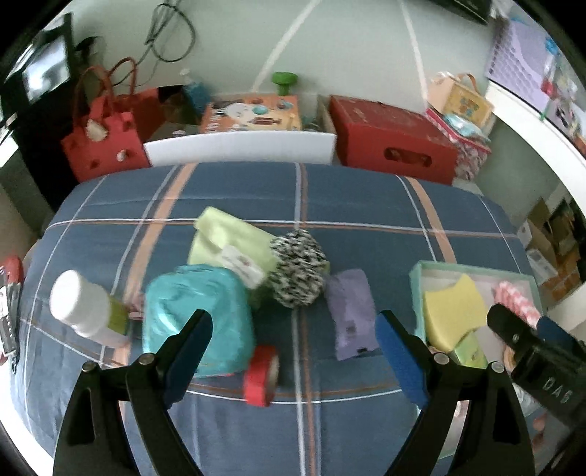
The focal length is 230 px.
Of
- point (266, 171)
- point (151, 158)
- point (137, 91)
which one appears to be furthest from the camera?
point (137, 91)

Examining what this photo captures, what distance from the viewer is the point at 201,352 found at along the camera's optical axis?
0.09m

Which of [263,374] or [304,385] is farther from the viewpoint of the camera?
[304,385]

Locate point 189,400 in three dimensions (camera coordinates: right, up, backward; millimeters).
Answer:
(-100, -146, -169)

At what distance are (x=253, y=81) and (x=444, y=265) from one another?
26.69 inches

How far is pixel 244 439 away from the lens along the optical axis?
15.3cm

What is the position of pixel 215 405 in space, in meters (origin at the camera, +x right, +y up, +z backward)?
(-0.073, -0.147, -0.170)

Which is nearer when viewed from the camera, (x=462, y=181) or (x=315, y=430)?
(x=315, y=430)

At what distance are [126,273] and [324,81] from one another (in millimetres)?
691

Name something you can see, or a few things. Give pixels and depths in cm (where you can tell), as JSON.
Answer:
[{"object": "red tape roll", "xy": [262, 375], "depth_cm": 15.0}, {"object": "lilac pouch", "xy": [352, 315], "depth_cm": 20.0}, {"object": "black-and-white speckled scrunchie", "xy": [299, 269], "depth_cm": 21.9}, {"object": "white-capped bottle", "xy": [84, 304]}, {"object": "blue plaid cloth", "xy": [366, 205], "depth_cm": 33.1}, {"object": "pale green pack", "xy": [231, 242]}]

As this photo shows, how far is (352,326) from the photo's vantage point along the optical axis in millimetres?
196

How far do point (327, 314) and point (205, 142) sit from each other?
383mm

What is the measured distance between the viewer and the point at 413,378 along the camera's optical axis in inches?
2.57

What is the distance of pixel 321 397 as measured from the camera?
0.595 ft

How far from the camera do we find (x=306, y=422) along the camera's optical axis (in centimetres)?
16.7

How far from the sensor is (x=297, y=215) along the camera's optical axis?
0.31 meters

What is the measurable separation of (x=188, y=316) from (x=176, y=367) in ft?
0.25

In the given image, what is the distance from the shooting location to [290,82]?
19.42 inches
